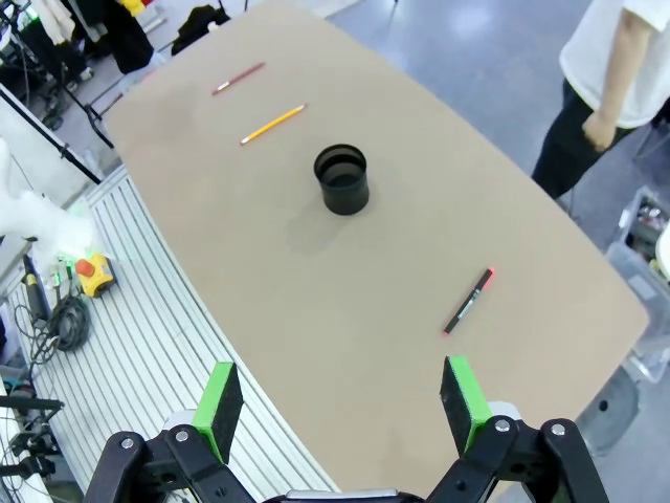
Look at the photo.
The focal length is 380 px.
**Question:** Depth ordering question: the spot at (160, 44) in front of the spot at (161, 276) relative to the camera? Answer in JSON.
**Answer:** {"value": false}

**Question:** The spot at (423, 242) vs the spot at (70, 17): is the first one farther from the camera? Answer in JSON.
**Answer:** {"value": false}

**Question:** In terms of distance from the camera, by what margin does the spot at (306, 81) exceed the spot at (498, 259) (metres)? Answer in JSON.
**Answer:** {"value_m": 0.168}

**Question:** How far away from the viewer does the spot at (402, 225) sit (metres)? Answer in JSON.
**Answer:** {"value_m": 0.638}

